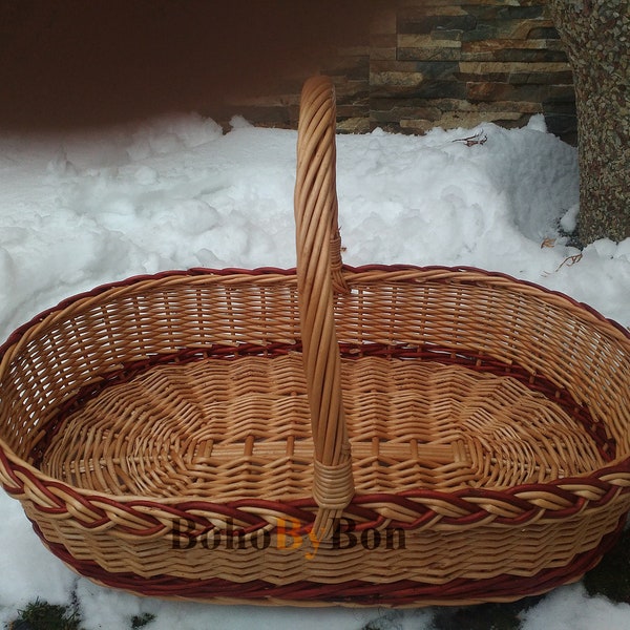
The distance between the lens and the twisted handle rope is 814 millimetres.
